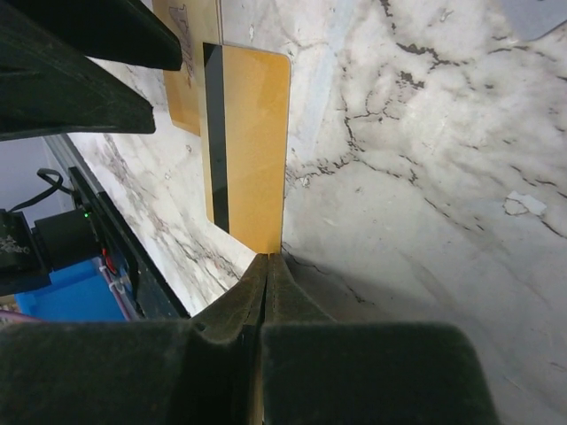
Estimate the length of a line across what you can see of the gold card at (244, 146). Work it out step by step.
True size ≈ 8.6 cm
Opposite edges: (243, 243), (246, 48)
Size in the image = √((246 - 243)² + (243 - 48)²) = 195 px
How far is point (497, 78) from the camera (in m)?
0.069
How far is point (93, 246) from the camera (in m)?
0.406
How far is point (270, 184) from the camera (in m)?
0.138
